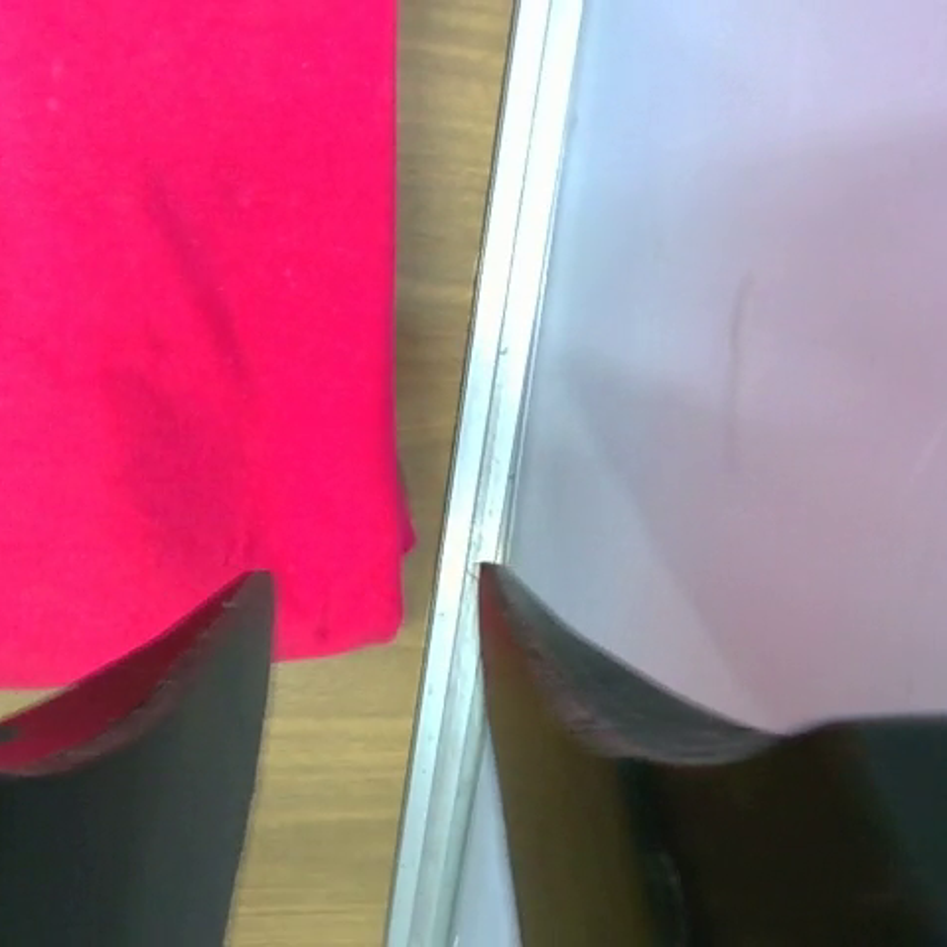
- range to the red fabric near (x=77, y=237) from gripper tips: 113 mm
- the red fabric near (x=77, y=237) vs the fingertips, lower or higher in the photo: higher
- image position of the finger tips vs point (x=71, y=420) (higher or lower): lower
